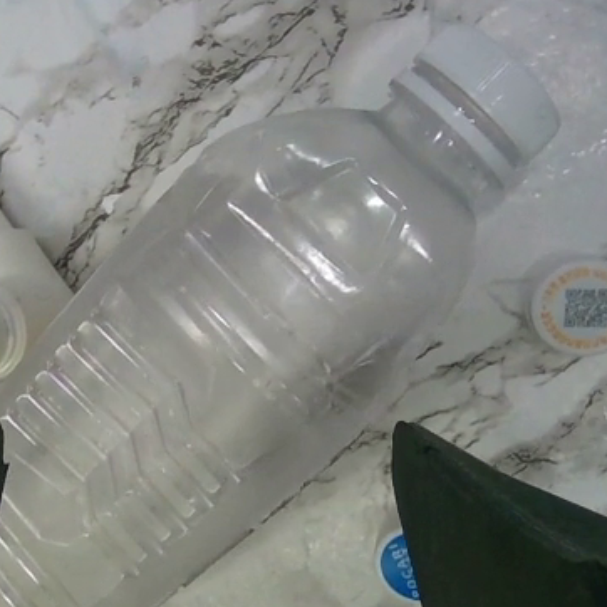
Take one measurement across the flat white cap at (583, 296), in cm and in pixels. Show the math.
Physical size ≈ 2.8 cm
Edge pixels: (583, 259), (583, 354)
Size in the image = 354 − 259 = 95 px
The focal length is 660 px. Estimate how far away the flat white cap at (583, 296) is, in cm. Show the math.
Distance = focal length × physical size ÷ size in the image = 660 × 2.8 ÷ 95 = 19.5 cm
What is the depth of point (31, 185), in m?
0.262
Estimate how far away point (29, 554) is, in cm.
19.4
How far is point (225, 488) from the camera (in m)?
0.171
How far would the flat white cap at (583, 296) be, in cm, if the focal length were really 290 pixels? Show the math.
Distance = focal length × physical size ÷ size in the image = 290 × 2.8 ÷ 95 = 8.5 cm
